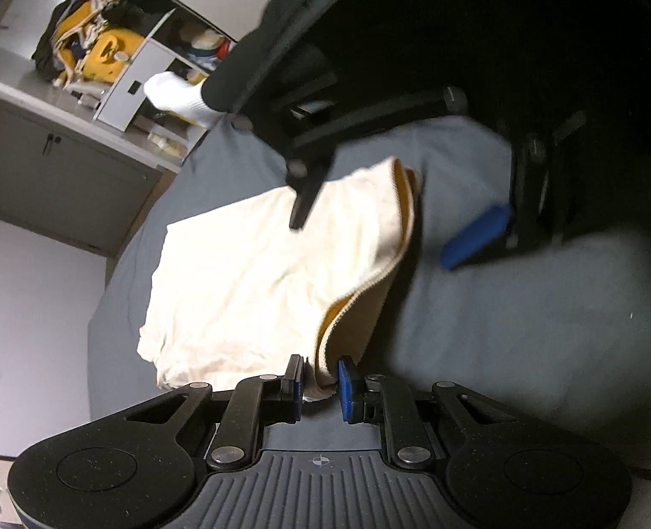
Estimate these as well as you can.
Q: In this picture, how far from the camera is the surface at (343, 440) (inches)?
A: The depth is 8.4in.
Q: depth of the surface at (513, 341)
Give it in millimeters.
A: Maybe 165mm.
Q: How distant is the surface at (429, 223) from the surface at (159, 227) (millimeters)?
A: Around 522mm, point to point.
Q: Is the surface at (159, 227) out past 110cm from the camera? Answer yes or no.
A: No.
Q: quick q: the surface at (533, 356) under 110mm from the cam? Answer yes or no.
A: No.
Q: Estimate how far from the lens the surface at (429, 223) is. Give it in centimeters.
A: It's roughly 22.4cm from the lens.
